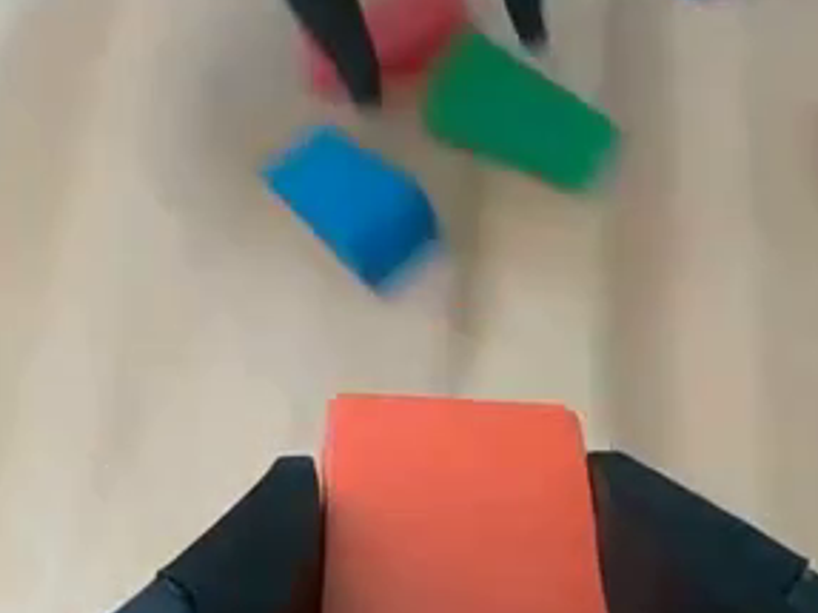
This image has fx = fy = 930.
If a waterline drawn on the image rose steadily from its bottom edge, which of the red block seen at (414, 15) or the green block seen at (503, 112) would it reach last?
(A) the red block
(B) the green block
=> A
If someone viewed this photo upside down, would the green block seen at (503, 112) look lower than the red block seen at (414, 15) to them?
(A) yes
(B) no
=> B
